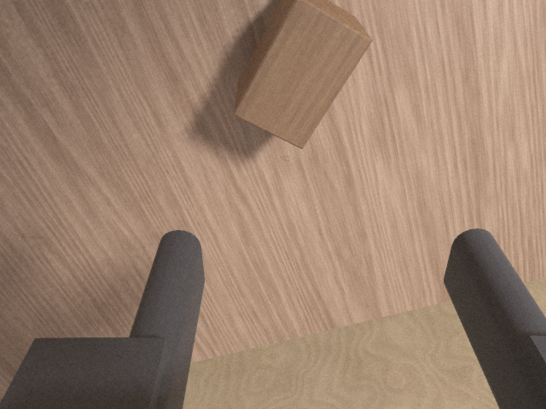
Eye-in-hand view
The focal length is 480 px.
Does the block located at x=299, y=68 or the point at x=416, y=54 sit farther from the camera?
The point at x=416, y=54.
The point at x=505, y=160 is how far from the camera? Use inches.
9.9 in.
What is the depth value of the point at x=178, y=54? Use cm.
21.9 cm.
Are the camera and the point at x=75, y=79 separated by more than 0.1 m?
Yep.
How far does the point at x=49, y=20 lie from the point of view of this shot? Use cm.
21.0 cm.
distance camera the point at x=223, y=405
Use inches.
27.6 in.
